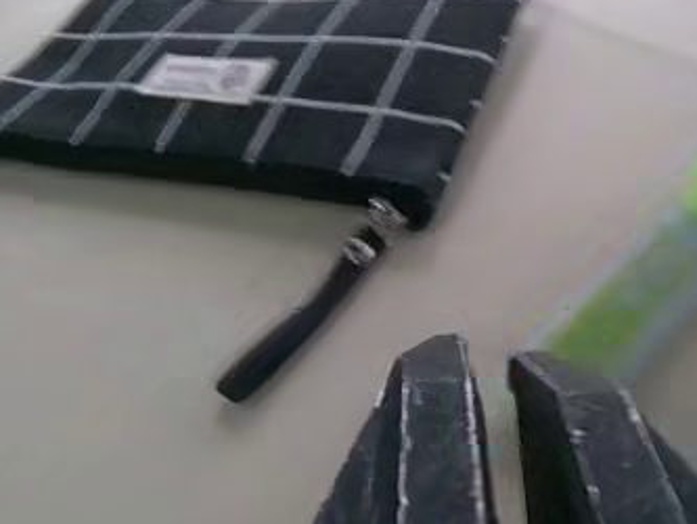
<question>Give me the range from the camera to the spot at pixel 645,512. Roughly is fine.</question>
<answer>0.06 metres</answer>
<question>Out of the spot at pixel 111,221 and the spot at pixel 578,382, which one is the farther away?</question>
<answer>The spot at pixel 111,221</answer>
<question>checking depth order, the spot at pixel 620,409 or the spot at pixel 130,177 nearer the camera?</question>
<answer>The spot at pixel 620,409</answer>
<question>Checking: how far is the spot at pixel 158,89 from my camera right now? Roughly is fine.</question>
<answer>0.33 metres</answer>
